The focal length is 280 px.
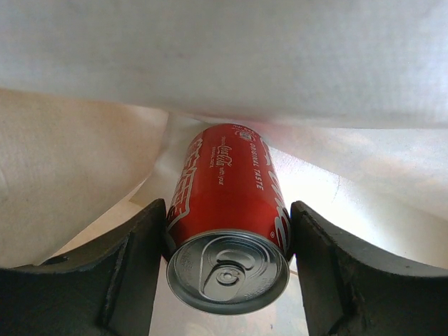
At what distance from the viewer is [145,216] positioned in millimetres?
114

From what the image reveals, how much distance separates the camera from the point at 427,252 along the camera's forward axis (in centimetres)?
23.0

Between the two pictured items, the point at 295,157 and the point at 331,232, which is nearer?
the point at 331,232

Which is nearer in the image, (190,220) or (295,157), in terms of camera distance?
(190,220)

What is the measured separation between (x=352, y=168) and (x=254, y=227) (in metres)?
0.139

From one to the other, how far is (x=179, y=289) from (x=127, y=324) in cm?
2.8

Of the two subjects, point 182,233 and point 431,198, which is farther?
point 431,198

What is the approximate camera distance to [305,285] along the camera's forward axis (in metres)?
0.108

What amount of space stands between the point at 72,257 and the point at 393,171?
0.219 meters

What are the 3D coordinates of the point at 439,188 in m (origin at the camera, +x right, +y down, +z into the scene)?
(0.166, 0.016, 0.209)

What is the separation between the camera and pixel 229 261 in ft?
0.358

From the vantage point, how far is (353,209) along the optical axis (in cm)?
22.4

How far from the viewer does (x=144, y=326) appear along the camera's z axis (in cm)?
10.4

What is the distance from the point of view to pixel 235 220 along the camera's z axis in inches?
4.26

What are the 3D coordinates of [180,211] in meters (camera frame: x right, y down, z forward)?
(-0.019, 0.019, 0.120)

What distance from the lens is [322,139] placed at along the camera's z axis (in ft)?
0.676

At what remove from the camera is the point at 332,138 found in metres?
0.205

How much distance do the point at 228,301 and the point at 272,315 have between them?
18.9 centimetres

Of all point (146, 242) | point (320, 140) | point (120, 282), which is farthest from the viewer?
point (320, 140)

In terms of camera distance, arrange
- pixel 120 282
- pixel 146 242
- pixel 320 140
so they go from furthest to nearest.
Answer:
pixel 320 140
pixel 146 242
pixel 120 282

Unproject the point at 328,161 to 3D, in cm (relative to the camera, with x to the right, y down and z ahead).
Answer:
(8.1, -0.5, 21.4)

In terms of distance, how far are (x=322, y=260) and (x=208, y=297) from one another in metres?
0.052
